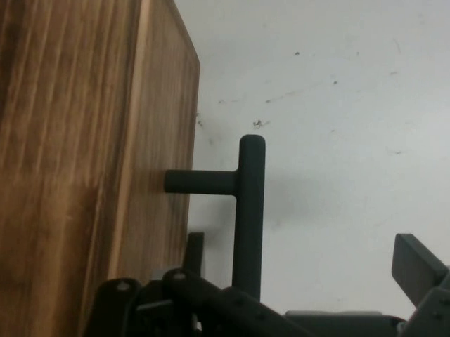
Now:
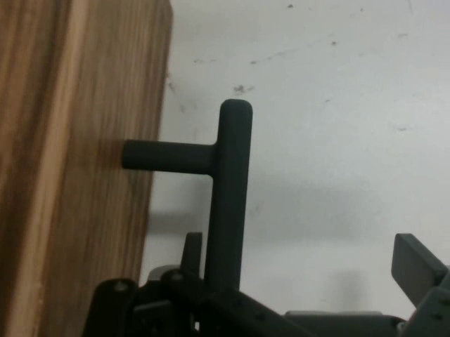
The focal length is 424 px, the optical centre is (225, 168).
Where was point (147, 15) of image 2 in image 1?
[180, 70]
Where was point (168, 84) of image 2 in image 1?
[198, 122]
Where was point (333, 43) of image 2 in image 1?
[335, 83]
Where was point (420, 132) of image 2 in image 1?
[412, 154]
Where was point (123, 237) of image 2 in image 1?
[166, 248]
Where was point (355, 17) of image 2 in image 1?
[353, 60]
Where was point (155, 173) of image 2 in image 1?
[189, 196]
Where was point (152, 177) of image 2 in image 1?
[187, 200]
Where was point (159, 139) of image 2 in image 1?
[192, 168]
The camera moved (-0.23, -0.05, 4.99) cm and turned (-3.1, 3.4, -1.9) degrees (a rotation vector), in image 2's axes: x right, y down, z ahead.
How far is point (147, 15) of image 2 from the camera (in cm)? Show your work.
In image 1: (180, 70)
Lens distortion: small
With the camera's turn undone = (180, 70) rotated by (3.1, -3.4, 1.9) degrees = (157, 43)
Parallax in y = 43 - 15 = 28 px
Pixels from centre = 43 - 168 = -125 px
Depth = (focal length * move down - pixels from centre * move ahead) / parallax = (424 * (-0.05) - (-125) * 4.99) / 28 = (-21.2 - (-623.75)) / 28 = 602.55 / 28 = 21.5 cm
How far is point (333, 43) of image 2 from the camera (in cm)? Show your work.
In image 1: (335, 83)
Lens distortion: small
With the camera's turn undone = (335, 83) rotated by (3.1, -3.4, 1.9) degrees = (313, 63)
Parallax in x = 313 - 333 = -20 px
Pixels from centre = 313 - 225 = 88 px
Depth = (focal length * move right - pixels from centre * move ahead) / parallax = (424 * (-0.23) - 88 * 4.99) / (-20) = (-97.52 - 439.12) / (-20) = -536.64 / (-20) = 26.8 cm
